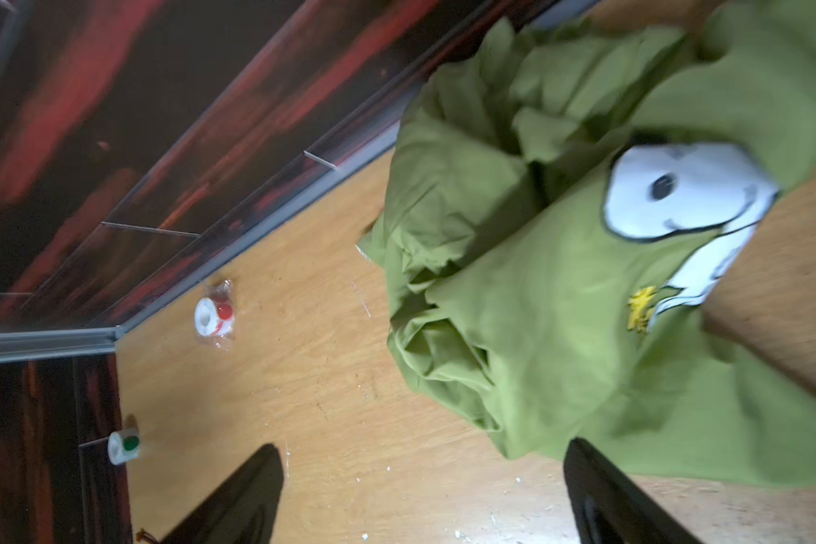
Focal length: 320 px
How far must the jaws travel forward to reach the level of the cloth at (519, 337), in cm? -> 8.5 cm
Relative to my gripper, is the cloth on the left or the right? -> Right
